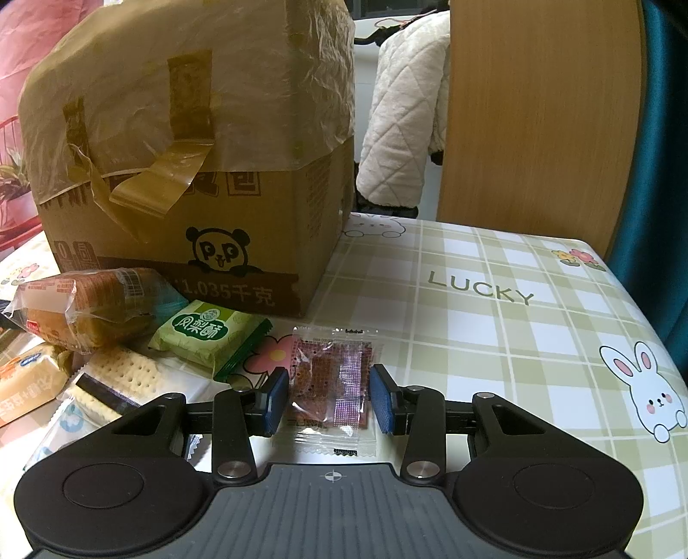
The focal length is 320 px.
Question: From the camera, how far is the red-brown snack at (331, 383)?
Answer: 13.7 centimeters

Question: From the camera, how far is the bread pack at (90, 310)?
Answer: 14.0 centimeters

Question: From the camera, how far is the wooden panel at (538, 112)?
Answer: 33.8 centimeters

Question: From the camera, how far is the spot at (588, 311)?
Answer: 21.6 centimeters

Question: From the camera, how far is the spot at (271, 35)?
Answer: 11.3 centimeters

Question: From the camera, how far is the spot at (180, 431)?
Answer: 7.2 centimeters

